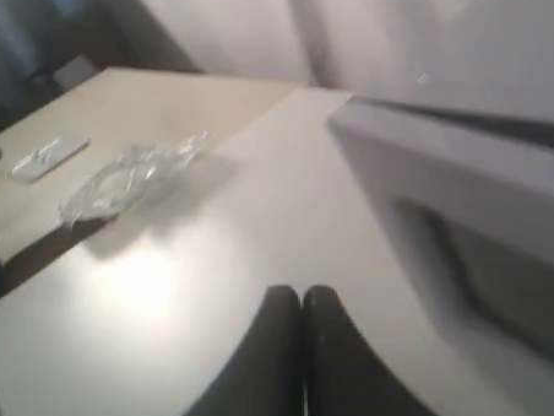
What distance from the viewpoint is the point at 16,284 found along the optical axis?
101.3 cm

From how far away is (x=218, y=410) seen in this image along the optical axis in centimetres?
7.7

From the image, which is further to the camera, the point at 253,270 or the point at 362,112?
the point at 253,270

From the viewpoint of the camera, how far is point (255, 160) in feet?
3.377

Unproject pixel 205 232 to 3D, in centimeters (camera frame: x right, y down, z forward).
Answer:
(-10.5, 3.6, 89.3)

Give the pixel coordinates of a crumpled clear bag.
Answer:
(130, 181)

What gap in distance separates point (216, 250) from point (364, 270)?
9.67 inches

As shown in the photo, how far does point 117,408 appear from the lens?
659mm

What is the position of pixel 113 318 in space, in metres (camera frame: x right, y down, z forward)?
(-0.214, 0.144, 0.807)

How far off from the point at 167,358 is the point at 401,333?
27.0 cm

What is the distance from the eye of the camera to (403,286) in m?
0.624

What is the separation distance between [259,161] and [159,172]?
0.620 feet

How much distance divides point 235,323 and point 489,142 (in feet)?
1.422

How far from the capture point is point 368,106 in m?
0.408

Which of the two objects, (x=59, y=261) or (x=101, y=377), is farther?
(x=59, y=261)

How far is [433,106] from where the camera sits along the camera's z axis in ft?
1.205

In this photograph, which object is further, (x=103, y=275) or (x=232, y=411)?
(x=103, y=275)

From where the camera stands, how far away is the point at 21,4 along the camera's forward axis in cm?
249.4
